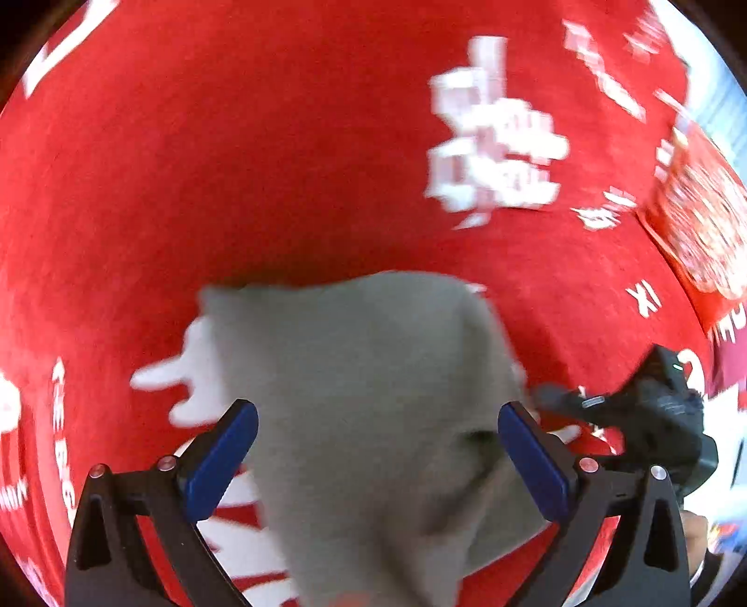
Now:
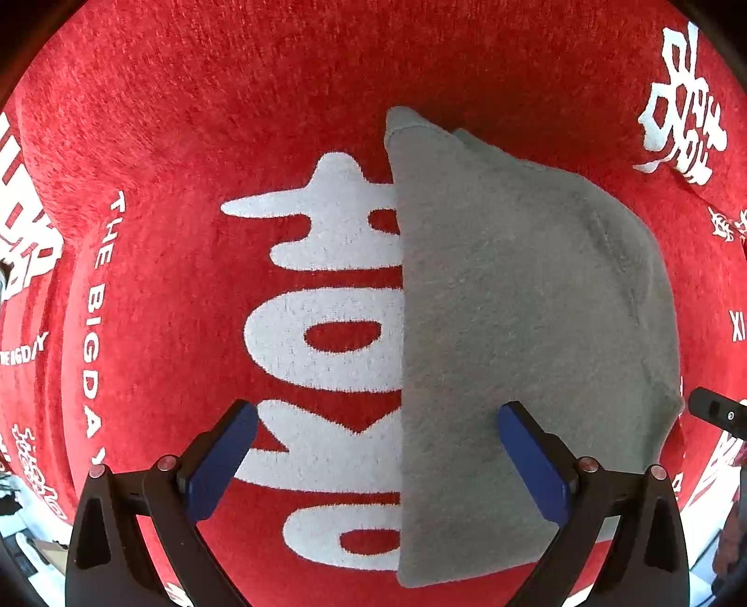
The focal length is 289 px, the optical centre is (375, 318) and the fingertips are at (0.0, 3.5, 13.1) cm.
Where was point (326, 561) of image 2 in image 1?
out of view
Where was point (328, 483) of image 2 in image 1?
[252, 568]
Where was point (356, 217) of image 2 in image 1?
[221, 374]
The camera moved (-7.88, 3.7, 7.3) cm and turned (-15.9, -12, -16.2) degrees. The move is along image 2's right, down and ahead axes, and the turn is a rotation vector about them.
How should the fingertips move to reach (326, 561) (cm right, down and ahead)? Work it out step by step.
In image 1: out of view, so can't triangulate
Depth ≈ 14.3 cm
Right of the camera ≈ -3.4 cm
Down from the camera ≈ 16.7 cm
Offset = (right, down, depth) − fingertips = (-3.4, 16.7, 14.3) − (0.0, 3.5, 13.1) = (-3.4, 13.2, 1.2) cm
Would the fingertips close on that exact spot? no
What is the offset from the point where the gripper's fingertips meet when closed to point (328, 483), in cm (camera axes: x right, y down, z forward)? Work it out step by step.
In image 1: (252, 568)
Lens distortion: too large to triangulate
Depth ≈ 15.2 cm
Right of the camera ≈ -2.8 cm
Down from the camera ≈ 9.9 cm
Offset = (right, down, depth) − fingertips = (-2.8, 9.9, 15.2) − (0.0, 3.5, 13.1) = (-2.8, 6.4, 2.1) cm
Would the fingertips close on that exact spot? no
